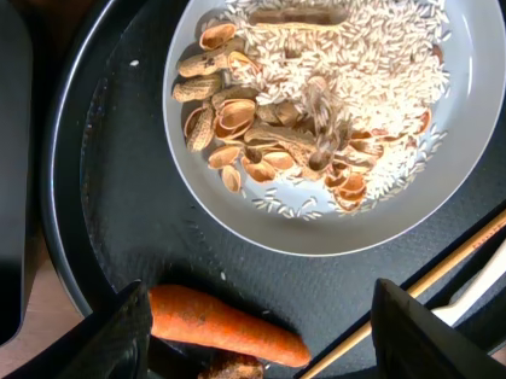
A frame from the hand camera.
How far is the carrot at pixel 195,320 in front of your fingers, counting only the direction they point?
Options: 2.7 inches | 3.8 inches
3.8 inches

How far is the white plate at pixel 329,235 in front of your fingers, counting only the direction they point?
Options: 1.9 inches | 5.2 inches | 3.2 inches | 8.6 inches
5.2 inches

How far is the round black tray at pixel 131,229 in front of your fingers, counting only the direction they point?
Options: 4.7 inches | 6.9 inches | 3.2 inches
4.7 inches

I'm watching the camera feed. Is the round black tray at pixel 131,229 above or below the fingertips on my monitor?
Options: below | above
above

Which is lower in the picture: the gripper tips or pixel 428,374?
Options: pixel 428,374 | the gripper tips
pixel 428,374

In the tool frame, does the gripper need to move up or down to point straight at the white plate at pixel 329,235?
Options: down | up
down

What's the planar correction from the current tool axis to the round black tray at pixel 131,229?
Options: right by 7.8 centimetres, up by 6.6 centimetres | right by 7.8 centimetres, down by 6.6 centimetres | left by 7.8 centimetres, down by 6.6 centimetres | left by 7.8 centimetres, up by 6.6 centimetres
left by 7.8 centimetres, down by 6.6 centimetres

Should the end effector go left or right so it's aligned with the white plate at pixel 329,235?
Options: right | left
right

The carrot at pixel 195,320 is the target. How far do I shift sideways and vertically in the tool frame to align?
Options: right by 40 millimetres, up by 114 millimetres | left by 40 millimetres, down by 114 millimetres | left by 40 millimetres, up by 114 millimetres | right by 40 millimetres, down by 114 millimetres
left by 40 millimetres, down by 114 millimetres

